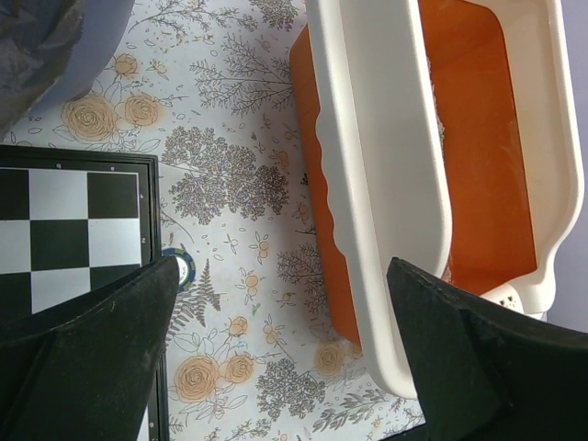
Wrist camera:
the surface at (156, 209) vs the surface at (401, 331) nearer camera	The surface at (401, 331)
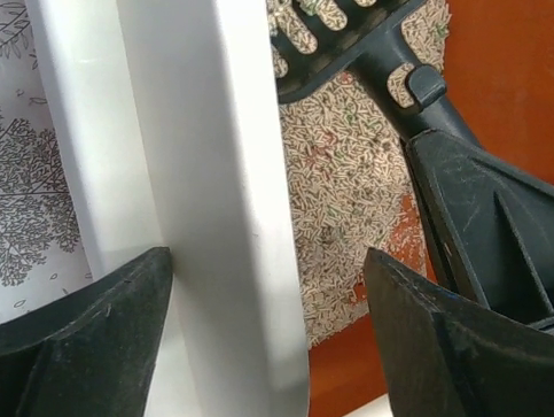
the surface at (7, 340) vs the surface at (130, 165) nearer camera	The surface at (7, 340)
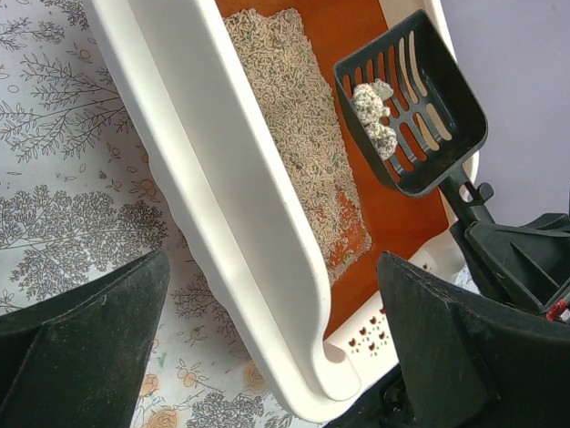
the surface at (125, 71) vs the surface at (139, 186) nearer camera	The surface at (125, 71)
